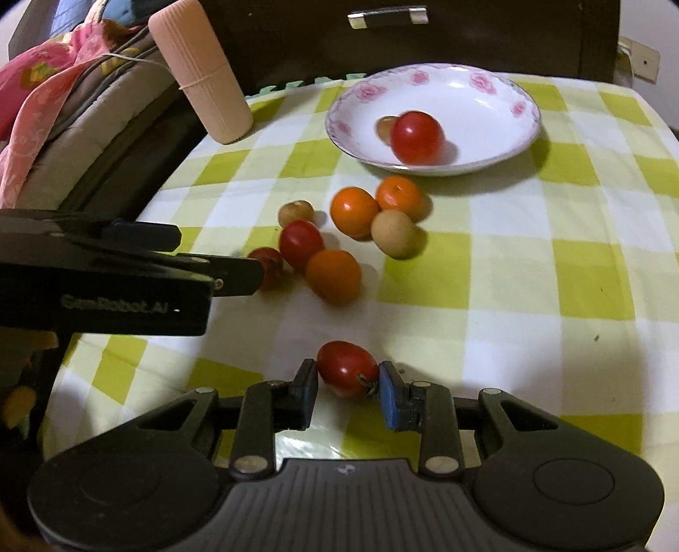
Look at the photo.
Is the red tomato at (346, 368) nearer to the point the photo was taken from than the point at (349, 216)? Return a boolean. True
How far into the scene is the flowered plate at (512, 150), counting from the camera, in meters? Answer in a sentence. The flowered plate at (512, 150) sits 0.184 meters from the camera.
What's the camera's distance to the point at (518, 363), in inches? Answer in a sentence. Along the camera's viewing axis, the point at (518, 363) is 5.8 inches out.
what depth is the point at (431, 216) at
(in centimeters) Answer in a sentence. The range from the camera to the point at (431, 216) is 21.4 centimeters.
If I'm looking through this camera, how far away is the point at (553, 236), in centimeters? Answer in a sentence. The estimated depth of the point at (553, 236) from the camera is 17.9 centimeters.
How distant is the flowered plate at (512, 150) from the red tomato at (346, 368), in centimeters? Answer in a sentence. The vector from the red tomato at (346, 368) to the flowered plate at (512, 150) has a length of 17.5 centimeters.
